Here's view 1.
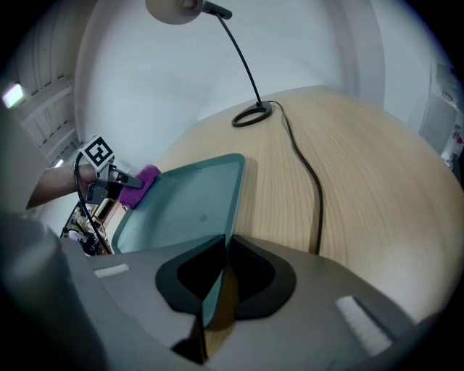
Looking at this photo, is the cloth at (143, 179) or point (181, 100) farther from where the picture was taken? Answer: point (181, 100)
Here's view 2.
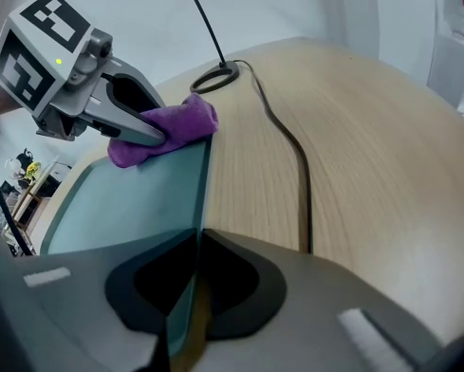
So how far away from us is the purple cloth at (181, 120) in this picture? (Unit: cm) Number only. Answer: 13.9
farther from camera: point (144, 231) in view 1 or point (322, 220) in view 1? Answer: point (144, 231) in view 1
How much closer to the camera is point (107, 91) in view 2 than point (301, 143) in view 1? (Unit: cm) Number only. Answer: 6.6
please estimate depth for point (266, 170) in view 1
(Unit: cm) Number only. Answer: 15.0
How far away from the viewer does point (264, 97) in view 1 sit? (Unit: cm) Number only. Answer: 54.6
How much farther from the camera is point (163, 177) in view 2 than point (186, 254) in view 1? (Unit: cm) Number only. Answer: 9.4
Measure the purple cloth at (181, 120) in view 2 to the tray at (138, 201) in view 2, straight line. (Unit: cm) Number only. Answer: 10.7
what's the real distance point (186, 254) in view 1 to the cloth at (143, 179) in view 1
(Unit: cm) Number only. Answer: 32.3
